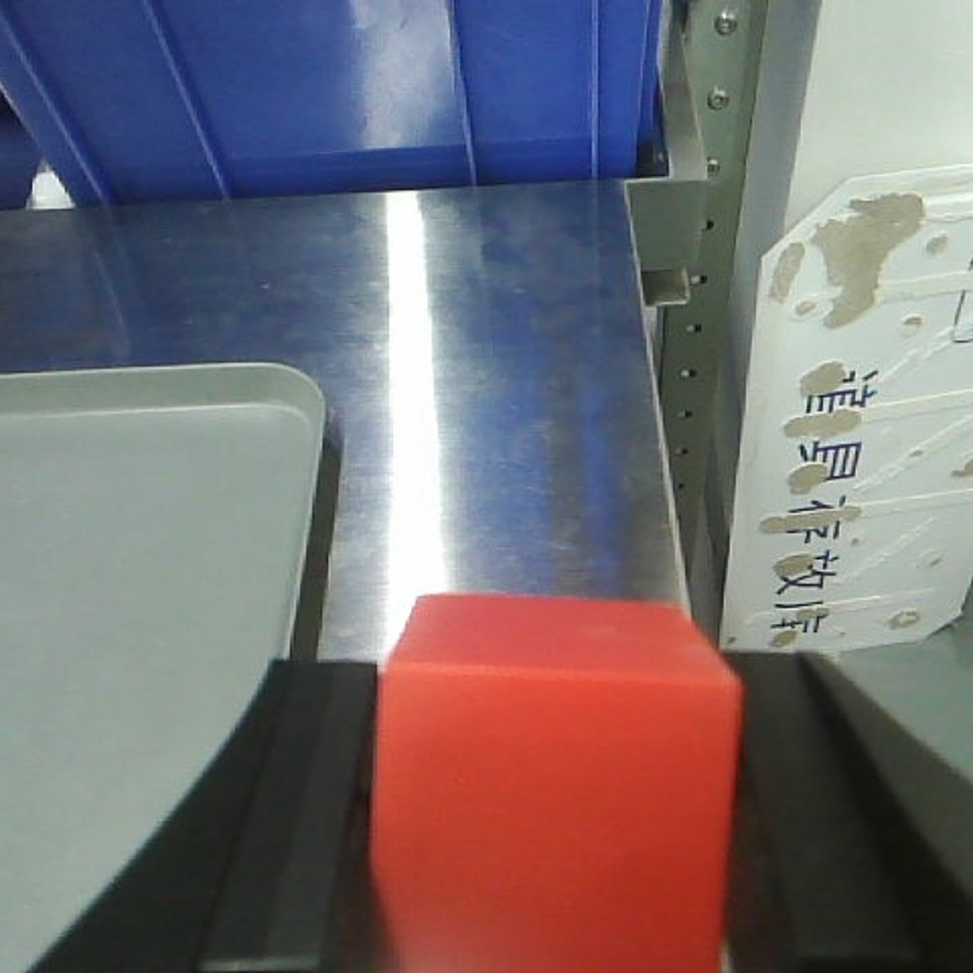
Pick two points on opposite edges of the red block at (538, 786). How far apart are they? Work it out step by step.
Actual size ≈ 3.0 cm
Edges: (376, 781), (732, 794)
Size in the image = √((732 - 376)² + (794 - 781)²) = 356 px
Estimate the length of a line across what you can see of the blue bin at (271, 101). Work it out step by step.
Actual size ≈ 30.6 cm
Edges: (13, 101), (645, 101)
Size in the image = 645 - 13 = 632 px
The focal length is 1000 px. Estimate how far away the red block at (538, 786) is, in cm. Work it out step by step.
Distance = focal length × actual size / size in the image = 1000 × 3.0 / 356 = 8.4 cm
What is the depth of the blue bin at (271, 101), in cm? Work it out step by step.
Distance = focal length × actual size / size in the image = 1000 × 30.6 / 632 = 48.4 cm
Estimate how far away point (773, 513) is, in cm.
104.2
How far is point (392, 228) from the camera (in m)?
0.51
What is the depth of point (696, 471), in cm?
92.7
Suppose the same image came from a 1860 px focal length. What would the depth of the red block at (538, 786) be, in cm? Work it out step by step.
Distance = focal length × actual size / size in the image = 1860 × 3.0 / 356 = 15.7 cm
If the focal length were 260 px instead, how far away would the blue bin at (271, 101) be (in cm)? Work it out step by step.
Distance = focal length × actual size / size in the image = 260 × 30.6 / 632 = 12.6 cm
